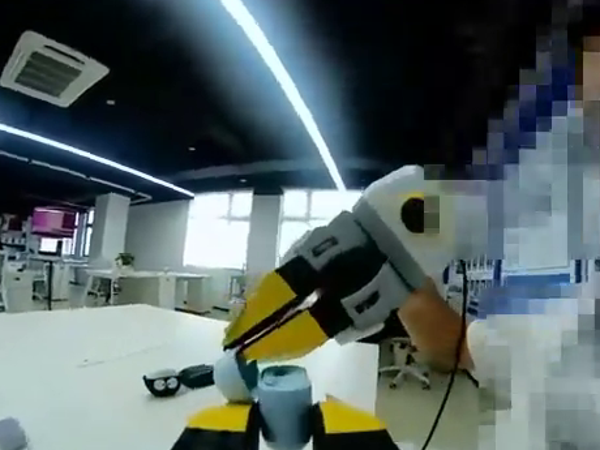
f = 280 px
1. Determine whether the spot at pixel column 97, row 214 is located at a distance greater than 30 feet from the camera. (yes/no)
No
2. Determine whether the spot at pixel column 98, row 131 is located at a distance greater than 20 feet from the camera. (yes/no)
No
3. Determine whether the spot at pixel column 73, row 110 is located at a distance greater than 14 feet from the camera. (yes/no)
No
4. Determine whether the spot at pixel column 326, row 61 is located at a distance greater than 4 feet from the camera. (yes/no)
Yes
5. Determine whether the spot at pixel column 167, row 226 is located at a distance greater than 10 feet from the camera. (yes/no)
Yes
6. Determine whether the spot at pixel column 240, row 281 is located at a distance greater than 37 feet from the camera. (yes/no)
No
